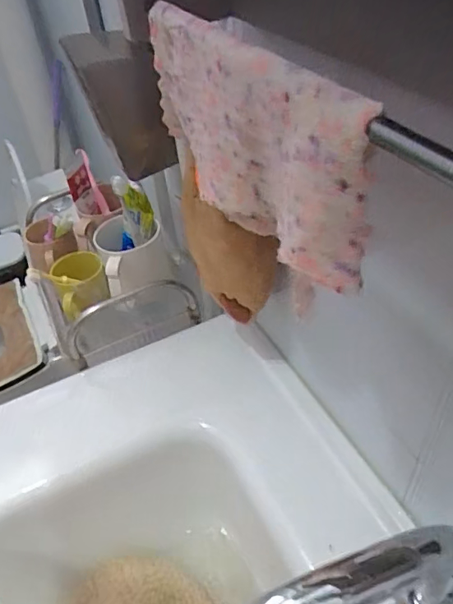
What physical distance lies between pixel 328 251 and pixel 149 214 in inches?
18.76

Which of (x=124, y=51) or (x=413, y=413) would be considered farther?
(x=124, y=51)

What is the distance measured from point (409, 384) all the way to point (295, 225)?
0.214m

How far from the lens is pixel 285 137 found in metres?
0.232

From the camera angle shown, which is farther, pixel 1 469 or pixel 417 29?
pixel 1 469

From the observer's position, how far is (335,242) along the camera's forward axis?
0.725 ft

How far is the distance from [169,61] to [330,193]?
19.4 centimetres

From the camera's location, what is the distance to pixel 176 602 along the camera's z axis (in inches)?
18.80

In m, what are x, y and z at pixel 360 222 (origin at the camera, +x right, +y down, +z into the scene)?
(0.057, -0.034, 0.208)

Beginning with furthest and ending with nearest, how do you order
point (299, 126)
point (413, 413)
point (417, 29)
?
1. point (417, 29)
2. point (413, 413)
3. point (299, 126)

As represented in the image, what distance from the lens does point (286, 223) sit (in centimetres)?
24.2

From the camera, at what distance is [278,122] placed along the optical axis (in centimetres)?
23.2

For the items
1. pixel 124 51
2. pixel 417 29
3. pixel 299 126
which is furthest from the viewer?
pixel 124 51

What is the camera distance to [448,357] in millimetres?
320

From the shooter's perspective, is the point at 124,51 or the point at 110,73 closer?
the point at 124,51

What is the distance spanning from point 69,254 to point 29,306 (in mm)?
621

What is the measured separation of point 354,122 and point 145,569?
0.473 meters

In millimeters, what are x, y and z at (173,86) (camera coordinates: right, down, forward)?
(-39, -156, 352)

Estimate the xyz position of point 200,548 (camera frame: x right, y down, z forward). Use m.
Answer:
(-0.029, 0.270, 0.536)

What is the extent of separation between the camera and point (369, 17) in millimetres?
414

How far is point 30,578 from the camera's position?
0.516 metres

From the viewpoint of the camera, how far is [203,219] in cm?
50.8

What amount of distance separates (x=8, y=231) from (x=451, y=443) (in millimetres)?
1486
